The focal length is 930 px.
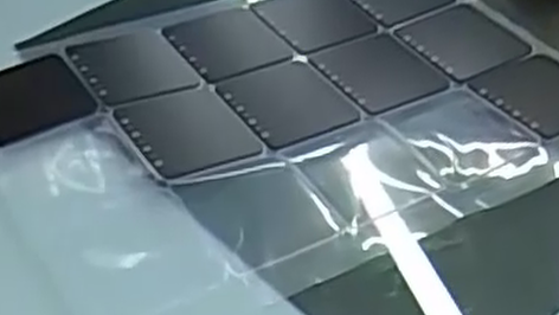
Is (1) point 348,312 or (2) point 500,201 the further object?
(2) point 500,201

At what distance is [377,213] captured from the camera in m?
0.374

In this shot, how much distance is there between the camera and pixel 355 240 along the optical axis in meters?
0.362

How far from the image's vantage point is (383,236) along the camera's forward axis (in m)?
0.363

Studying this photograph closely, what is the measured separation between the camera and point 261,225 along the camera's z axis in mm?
367

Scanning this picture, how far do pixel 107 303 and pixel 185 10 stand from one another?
0.210 meters

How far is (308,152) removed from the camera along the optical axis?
16.39 inches

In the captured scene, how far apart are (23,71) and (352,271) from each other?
193 mm

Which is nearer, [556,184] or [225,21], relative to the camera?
[556,184]

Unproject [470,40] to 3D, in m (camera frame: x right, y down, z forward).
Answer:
(0.106, -0.064, 0.517)

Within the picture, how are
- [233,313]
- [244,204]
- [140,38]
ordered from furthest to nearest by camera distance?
[140,38], [244,204], [233,313]

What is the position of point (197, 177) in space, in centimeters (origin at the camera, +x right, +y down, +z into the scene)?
(-3.4, 0.8, 38.7)

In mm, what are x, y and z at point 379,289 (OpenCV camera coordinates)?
(37, 49, 343)

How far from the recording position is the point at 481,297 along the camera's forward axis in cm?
34.8

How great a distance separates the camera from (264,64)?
0.459 metres

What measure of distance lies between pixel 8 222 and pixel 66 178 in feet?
0.105

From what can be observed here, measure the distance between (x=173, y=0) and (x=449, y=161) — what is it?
0.625 feet

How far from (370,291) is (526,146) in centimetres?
11.1

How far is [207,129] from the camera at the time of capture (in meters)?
0.414

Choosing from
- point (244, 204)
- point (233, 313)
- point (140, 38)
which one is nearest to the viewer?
point (233, 313)

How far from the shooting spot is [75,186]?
15.09 inches

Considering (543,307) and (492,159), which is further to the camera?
(492,159)

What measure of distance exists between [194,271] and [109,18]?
0.647ft
